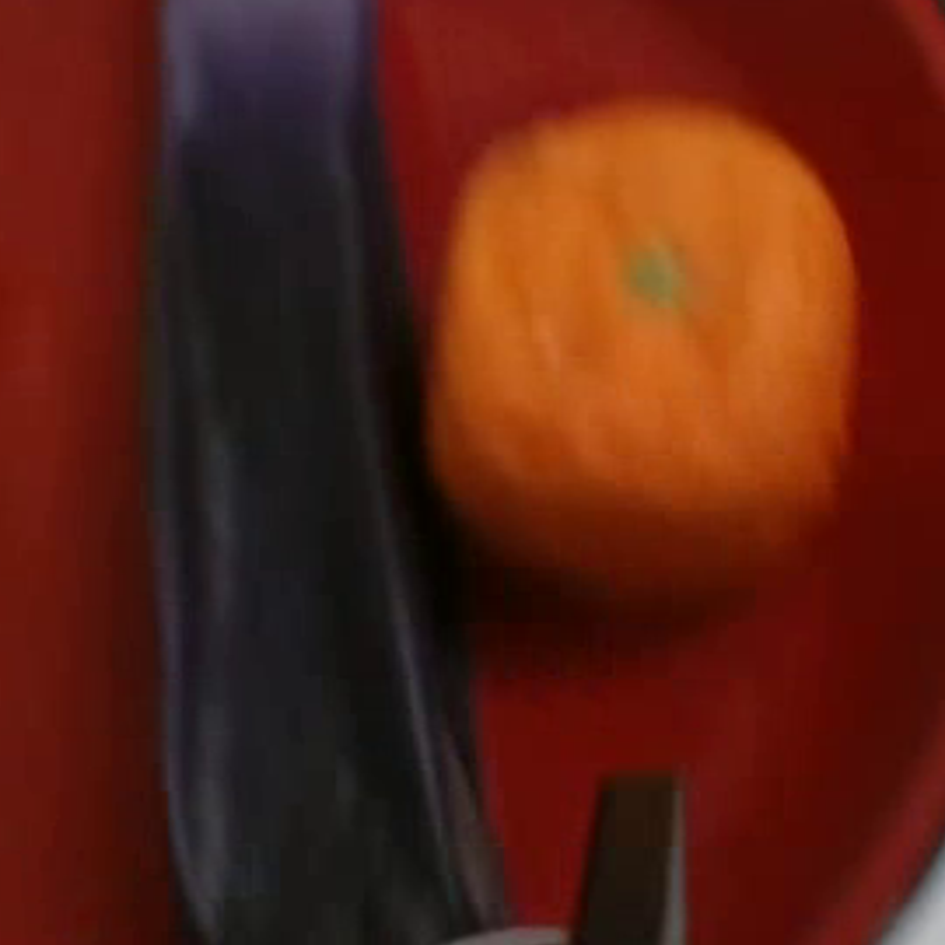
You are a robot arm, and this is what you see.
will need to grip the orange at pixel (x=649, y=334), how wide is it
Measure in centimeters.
Approximately 5.2 centimeters.
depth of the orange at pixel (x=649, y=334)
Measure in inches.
Close to 9.8 inches.
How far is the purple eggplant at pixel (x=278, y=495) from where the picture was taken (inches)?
Estimated at 10.1 inches.
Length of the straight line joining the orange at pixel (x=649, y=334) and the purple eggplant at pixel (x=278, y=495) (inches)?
About 2.0 inches.
